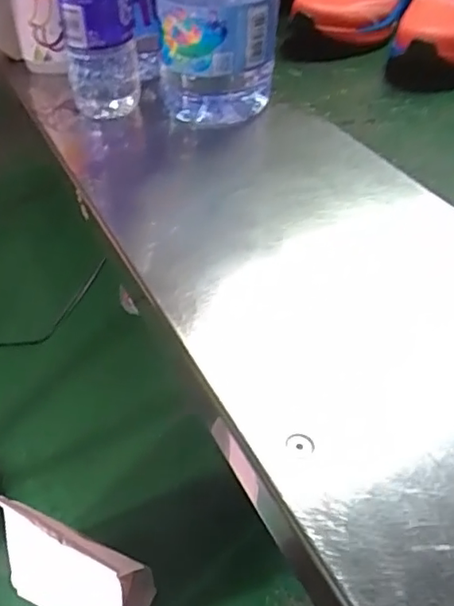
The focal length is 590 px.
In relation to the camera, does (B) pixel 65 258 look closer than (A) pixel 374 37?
No

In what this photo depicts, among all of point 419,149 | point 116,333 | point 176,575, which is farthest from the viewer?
point 116,333

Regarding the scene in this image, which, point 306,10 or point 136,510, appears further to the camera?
point 136,510

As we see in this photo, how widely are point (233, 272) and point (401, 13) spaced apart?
36.1cm

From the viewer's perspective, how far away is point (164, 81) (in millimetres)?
545

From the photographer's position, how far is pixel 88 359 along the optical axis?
1.349 metres

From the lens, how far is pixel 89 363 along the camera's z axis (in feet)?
4.411

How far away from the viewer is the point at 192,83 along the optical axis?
52.9 centimetres

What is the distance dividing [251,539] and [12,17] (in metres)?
0.887

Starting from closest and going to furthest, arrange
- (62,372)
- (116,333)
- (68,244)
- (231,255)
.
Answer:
(231,255) < (116,333) < (62,372) < (68,244)

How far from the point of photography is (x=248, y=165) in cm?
56.8

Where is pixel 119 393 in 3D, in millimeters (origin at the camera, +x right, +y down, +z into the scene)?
(-242, 204, 1294)

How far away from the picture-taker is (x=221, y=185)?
23.47 inches

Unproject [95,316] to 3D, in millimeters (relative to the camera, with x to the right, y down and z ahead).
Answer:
(-299, 32, 1305)

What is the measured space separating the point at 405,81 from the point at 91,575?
28.01 inches

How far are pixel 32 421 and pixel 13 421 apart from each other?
0.068 m

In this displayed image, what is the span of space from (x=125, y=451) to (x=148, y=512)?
0.147 metres

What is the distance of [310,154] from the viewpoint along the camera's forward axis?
54.7cm

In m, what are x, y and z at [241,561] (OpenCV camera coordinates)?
(0.025, 0.459, 1.016)

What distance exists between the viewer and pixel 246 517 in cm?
108.6

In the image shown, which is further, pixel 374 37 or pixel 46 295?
pixel 46 295

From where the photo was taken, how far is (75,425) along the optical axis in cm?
136.8

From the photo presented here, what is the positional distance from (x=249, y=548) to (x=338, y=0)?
2.812 feet
